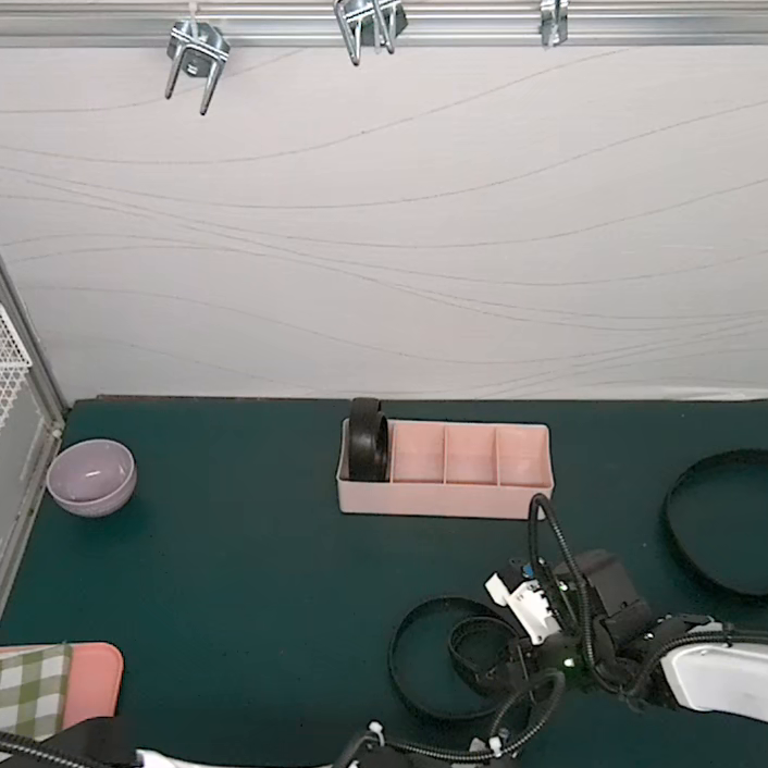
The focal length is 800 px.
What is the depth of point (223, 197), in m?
1.004
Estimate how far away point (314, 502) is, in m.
1.093
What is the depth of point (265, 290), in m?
1.109
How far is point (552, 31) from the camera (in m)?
0.797
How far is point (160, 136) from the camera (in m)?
0.938
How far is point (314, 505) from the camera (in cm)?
110.0
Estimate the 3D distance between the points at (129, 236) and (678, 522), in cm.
82.7
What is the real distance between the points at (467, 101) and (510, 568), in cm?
53.8
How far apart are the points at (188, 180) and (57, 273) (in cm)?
23.9
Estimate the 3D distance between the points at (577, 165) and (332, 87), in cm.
30.9
